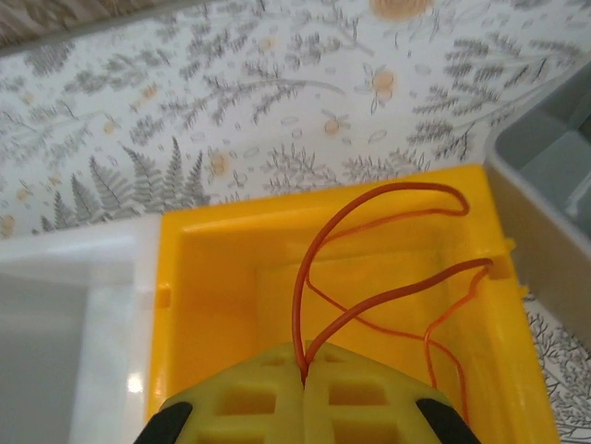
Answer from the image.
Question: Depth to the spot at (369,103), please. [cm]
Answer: 22.2 centimeters

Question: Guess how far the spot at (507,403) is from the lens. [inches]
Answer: 3.9 inches

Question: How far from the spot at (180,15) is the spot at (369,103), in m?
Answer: 0.187 meters

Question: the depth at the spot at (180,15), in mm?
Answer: 296 millimeters

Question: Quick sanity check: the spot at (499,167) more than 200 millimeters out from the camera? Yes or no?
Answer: no

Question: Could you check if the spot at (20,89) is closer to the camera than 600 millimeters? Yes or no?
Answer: yes

